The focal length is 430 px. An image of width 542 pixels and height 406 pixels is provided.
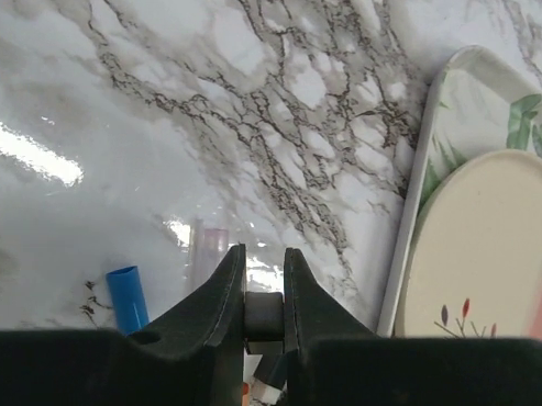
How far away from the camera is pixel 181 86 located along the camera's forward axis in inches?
7.74

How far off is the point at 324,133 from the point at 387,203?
0.062m

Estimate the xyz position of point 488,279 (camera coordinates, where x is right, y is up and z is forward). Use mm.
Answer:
(150, -53, 289)

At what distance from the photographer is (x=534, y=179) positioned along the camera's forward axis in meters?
0.311

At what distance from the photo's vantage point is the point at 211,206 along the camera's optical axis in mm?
204

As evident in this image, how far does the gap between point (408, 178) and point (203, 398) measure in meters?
0.232

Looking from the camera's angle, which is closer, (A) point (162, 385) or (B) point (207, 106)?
(A) point (162, 385)

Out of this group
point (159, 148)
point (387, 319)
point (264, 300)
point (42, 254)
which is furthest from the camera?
point (387, 319)

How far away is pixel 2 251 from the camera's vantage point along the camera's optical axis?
0.532ft

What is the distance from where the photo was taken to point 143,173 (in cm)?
18.8

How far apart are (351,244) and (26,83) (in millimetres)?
175

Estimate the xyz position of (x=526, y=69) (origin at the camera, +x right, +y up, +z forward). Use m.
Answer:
(0.208, 0.109, 0.341)

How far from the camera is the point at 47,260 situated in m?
0.170

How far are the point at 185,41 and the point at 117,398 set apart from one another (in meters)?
0.183

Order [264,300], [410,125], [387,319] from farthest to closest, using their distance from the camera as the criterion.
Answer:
[410,125], [387,319], [264,300]

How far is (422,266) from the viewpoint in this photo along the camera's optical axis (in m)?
0.257

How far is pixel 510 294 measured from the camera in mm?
301

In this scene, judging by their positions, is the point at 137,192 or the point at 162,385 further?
the point at 137,192

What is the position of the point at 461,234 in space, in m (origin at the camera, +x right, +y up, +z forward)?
(0.124, -0.020, 0.274)

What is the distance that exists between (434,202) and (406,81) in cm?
7.9

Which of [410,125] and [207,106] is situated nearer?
[207,106]

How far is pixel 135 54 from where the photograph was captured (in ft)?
0.611

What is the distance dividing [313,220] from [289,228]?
0.053ft
